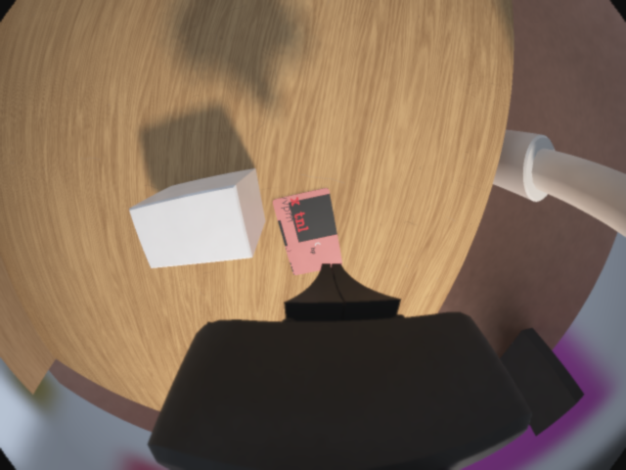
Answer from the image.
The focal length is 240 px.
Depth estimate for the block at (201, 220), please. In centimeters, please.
approx. 14.4 cm

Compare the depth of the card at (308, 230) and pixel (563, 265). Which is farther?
pixel (563, 265)

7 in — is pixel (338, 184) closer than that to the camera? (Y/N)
N

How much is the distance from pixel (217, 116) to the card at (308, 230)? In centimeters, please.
approx. 13.9 cm

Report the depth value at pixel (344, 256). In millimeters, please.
approx. 245 mm

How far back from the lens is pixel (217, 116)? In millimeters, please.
approx. 180 mm

